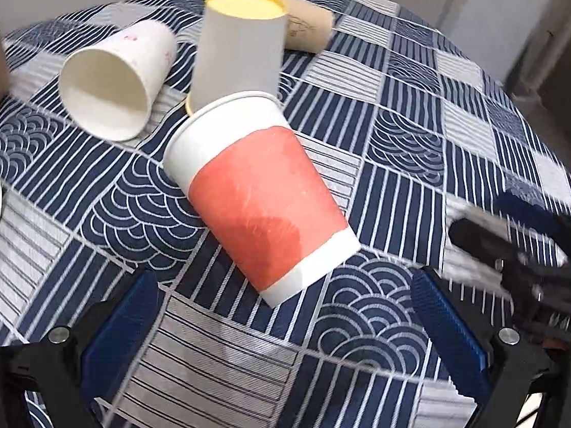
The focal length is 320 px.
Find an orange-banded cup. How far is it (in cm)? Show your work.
Location: (239, 163)
Edge pixels: (202, 108), (318, 278)
Apparent size = sqrt((318 - 202)^2 + (278 - 108)^2) = 206 px
Actual size: about 9.1 cm
Distance from the camera = focal length * actual size / apparent size = 320 * 9.1 / 206 = 14.1 cm
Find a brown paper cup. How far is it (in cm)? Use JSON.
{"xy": [309, 22], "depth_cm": 28.3}
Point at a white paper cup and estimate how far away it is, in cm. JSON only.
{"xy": [111, 80], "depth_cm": 19.1}
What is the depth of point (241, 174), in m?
0.133
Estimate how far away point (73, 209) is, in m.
0.171
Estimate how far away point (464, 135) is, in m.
0.293
